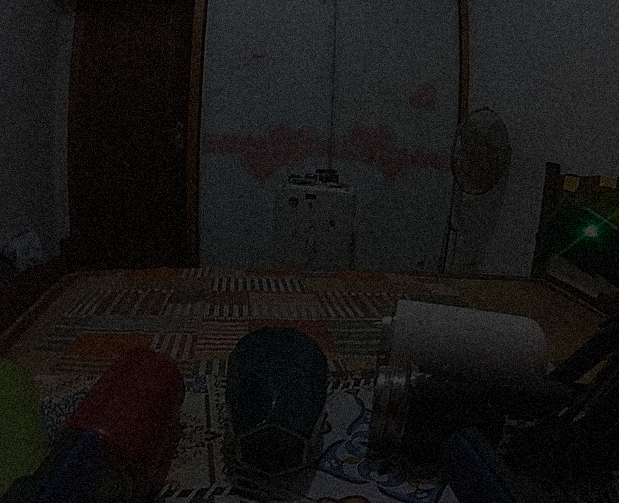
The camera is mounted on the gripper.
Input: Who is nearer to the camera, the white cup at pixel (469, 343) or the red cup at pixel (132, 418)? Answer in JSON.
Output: {"value": "red cup"}
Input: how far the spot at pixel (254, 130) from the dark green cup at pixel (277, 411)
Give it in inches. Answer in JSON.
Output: {"value_in": 81.0}
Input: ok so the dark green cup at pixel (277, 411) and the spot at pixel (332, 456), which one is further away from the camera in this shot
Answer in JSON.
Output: {"value": "spot at pixel (332, 456)"}
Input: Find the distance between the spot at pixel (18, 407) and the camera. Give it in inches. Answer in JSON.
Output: {"value_in": 7.4}
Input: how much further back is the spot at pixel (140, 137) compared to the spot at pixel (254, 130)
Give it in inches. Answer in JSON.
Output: {"value_in": 16.6}
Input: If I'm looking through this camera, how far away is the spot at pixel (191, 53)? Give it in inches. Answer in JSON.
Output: {"value_in": 75.7}
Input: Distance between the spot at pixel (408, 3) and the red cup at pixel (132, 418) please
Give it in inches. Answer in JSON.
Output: {"value_in": 100.9}
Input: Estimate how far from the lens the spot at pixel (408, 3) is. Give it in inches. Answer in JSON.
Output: {"value_in": 82.3}
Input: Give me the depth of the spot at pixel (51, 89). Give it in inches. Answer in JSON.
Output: {"value_in": 88.5}
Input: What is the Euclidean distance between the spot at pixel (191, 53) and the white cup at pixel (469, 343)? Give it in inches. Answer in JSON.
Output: {"value_in": 82.9}
